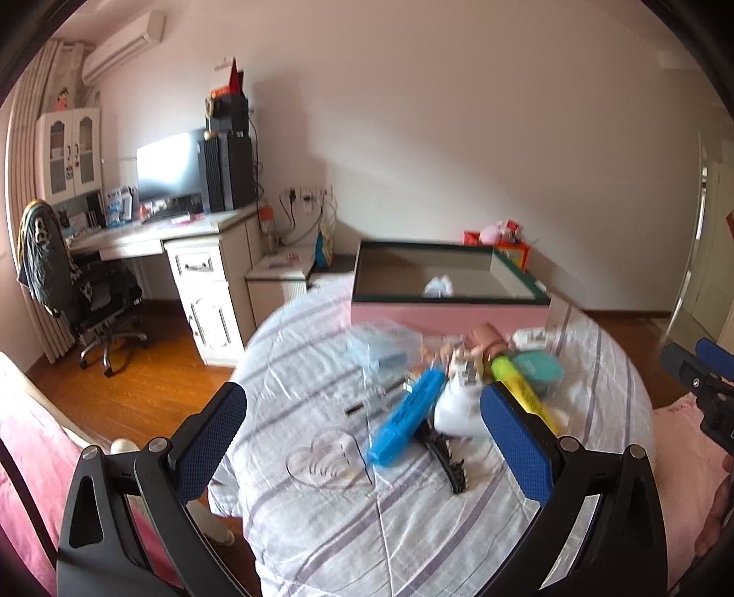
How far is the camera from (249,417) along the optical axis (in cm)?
24.0

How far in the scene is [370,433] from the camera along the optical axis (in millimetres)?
229

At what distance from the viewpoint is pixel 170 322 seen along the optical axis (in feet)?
5.39

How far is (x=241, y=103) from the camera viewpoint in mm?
1030

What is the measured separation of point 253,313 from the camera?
133.6cm

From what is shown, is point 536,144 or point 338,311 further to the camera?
point 536,144

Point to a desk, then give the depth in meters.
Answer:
(184, 239), 0.988 meters

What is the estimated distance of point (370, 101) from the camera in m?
1.18

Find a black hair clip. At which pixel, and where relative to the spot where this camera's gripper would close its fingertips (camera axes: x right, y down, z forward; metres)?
(445,452), offset (0.069, 0.086, 0.068)

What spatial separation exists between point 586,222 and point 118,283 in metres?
2.96

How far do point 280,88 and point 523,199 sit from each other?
58.73 inches

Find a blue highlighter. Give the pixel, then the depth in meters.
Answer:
(406, 420), 0.218 meters

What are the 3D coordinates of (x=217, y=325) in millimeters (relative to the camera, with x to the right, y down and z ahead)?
(-667, 105, 1190)

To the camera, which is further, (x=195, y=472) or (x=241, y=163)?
(x=241, y=163)

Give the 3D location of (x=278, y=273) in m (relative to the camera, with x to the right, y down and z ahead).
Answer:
(-0.380, -0.136, 1.255)

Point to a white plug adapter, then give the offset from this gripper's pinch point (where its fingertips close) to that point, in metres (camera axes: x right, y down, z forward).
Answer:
(454, 408), offset (0.078, 0.053, 0.083)

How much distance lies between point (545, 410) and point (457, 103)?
1531 millimetres

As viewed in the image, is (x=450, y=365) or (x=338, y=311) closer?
(x=450, y=365)

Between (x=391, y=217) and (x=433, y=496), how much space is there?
1.43 metres

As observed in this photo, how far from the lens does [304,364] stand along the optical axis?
309mm

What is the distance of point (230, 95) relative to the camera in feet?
3.06
